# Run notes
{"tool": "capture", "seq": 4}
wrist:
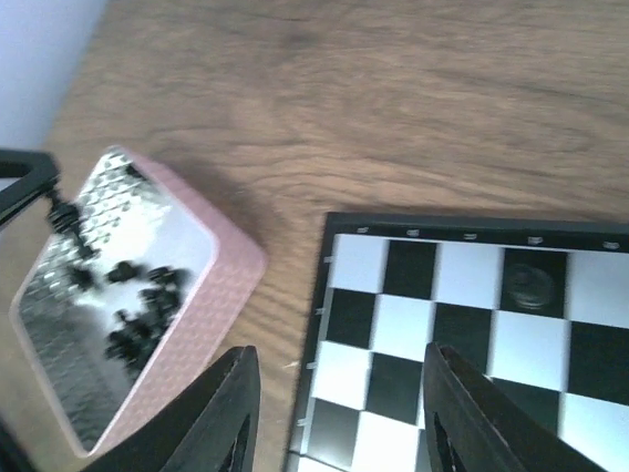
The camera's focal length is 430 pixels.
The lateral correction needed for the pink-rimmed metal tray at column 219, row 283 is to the left.
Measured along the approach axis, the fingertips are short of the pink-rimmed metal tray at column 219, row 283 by 16.2 centimetres.
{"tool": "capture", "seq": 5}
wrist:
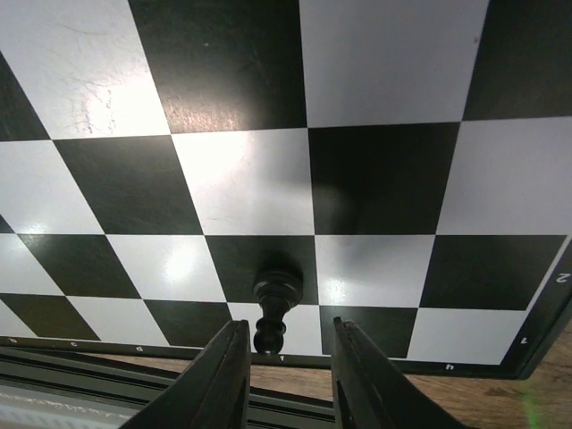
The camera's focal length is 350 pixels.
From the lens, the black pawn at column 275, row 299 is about 10.1 centimetres away.
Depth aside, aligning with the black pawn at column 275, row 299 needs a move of 0.4 centimetres to the left and 0.6 centimetres up.
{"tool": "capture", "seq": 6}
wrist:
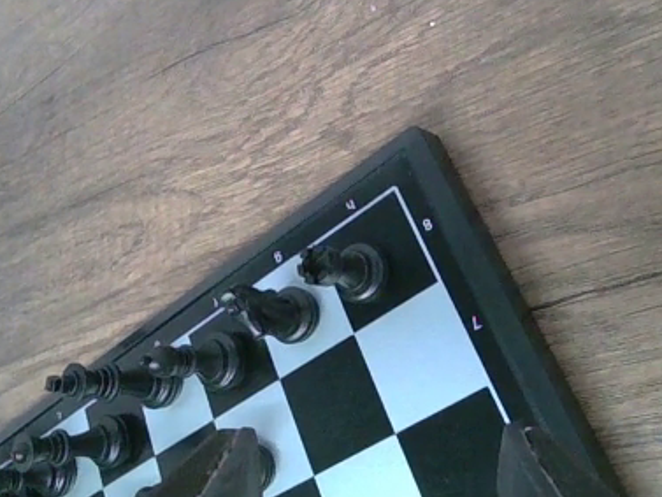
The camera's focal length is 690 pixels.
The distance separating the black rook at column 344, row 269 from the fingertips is 9.8 centimetres.
